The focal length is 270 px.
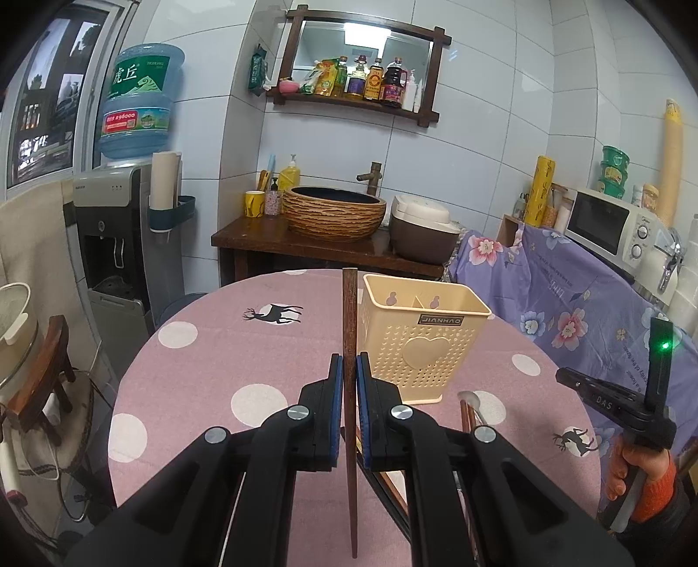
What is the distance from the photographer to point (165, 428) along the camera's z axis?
0.736 ft

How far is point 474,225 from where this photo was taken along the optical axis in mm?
1269

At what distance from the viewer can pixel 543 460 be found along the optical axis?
0.242 meters

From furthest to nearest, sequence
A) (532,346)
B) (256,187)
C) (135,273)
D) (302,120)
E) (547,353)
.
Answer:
1. (256,187)
2. (302,120)
3. (547,353)
4. (135,273)
5. (532,346)

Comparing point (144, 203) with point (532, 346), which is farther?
point (144, 203)

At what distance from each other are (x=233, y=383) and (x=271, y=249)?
0.577 m

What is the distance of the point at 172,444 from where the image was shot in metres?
0.210

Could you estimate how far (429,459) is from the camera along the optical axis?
5.9cm

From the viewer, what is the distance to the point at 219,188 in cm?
78.7

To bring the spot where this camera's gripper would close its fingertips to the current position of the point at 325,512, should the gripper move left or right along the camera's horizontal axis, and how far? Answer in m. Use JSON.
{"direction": "left", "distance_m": 0.023}

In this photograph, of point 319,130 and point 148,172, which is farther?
point 319,130

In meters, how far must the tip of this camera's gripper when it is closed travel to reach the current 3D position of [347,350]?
0.018

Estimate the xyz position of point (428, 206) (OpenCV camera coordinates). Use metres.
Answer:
(0.243, -0.263, 0.772)

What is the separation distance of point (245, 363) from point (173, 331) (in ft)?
0.486

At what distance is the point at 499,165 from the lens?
1.109 meters

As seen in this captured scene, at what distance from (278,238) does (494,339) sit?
0.702m

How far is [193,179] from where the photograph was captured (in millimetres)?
755

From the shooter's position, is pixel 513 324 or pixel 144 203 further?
pixel 513 324

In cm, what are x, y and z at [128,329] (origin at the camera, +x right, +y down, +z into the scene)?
(-76.8, 12.9, 68.9)

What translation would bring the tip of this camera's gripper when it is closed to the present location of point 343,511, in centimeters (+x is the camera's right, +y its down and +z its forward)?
(-0.6, 17.6, 6.3)

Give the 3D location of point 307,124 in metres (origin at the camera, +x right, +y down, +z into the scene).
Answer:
(-0.191, -0.757, 1.027)

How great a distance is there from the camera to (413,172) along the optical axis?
114.5 cm

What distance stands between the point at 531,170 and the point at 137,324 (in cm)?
191.7

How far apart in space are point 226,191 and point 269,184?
1.008 ft

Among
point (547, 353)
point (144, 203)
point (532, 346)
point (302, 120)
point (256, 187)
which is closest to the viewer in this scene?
point (532, 346)

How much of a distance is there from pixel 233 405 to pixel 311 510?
15.7cm

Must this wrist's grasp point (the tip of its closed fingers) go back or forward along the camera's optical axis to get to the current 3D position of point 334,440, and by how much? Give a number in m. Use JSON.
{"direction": "back", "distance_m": 0.058}
